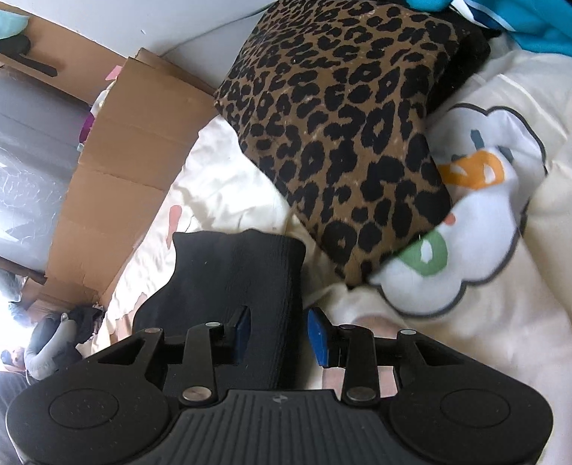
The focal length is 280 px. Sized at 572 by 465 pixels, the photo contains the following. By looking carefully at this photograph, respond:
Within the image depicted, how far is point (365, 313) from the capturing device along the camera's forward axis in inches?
6.44

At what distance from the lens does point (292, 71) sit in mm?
209

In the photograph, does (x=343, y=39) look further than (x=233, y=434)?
Yes

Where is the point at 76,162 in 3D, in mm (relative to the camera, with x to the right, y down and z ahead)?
(-510, -181, 526)

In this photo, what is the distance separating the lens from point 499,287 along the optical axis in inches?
4.48

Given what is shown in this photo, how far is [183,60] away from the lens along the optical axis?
0.362m

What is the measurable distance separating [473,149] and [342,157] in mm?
92

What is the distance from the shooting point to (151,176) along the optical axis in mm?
497

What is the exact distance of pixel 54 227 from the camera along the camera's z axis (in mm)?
556

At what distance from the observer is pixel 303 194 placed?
0.206 m

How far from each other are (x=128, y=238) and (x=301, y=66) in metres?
0.588

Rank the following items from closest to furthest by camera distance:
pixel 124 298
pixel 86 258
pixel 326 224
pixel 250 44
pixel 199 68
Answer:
1. pixel 326 224
2. pixel 250 44
3. pixel 199 68
4. pixel 124 298
5. pixel 86 258

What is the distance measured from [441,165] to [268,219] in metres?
0.165

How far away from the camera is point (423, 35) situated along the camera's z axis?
146 millimetres

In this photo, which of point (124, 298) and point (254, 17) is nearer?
point (254, 17)

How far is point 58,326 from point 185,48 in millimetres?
888

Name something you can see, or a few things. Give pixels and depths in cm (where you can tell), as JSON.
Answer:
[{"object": "cream printed bedspread", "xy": [509, 330], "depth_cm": 10.7}, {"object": "clear plastic sheet", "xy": [18, 187]}]

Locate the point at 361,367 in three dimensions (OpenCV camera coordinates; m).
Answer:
(0.020, 0.036, 0.067)
